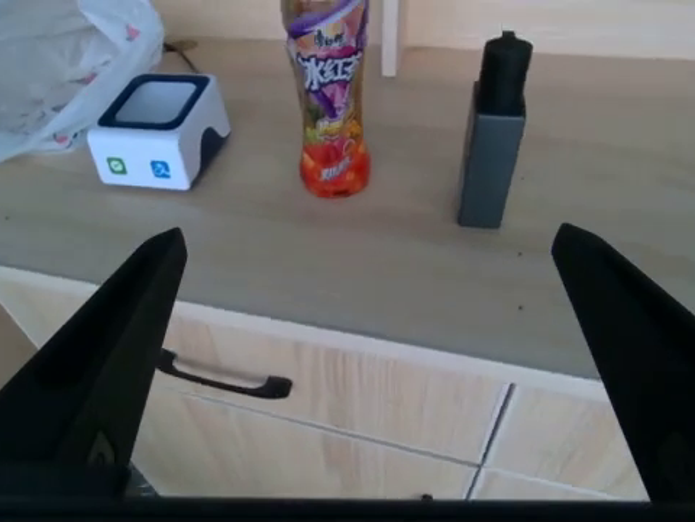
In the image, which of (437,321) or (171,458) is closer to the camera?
(437,321)

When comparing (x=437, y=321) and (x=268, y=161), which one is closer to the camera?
(x=437, y=321)

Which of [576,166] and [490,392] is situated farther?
[576,166]

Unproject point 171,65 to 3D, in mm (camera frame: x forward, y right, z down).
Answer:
(676, -255, -282)

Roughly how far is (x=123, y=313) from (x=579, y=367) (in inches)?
11.76

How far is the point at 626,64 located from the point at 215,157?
1.688ft

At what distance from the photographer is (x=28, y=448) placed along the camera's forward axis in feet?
0.204

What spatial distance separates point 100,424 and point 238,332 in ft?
0.910

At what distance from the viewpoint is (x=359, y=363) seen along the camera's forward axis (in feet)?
1.108

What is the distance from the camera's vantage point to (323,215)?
0.423 metres

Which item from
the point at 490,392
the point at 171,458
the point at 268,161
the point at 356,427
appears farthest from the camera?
the point at 171,458

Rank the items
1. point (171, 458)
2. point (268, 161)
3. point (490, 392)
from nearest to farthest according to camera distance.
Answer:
1. point (490, 392)
2. point (268, 161)
3. point (171, 458)

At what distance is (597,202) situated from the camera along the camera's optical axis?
0.416 meters

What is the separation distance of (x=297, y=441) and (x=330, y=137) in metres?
0.285

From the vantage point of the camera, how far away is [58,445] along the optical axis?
2.49 inches

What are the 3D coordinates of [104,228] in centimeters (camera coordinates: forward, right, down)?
(42.0, -21.9, -2.9)

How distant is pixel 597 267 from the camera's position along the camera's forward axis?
10.6cm

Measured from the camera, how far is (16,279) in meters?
0.387

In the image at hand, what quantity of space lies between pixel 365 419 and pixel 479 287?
14.1cm

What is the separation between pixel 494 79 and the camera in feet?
1.030

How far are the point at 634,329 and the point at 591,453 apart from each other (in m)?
0.319

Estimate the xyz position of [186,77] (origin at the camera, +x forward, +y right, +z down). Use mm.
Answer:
(463, -160, -181)

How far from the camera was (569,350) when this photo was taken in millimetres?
316
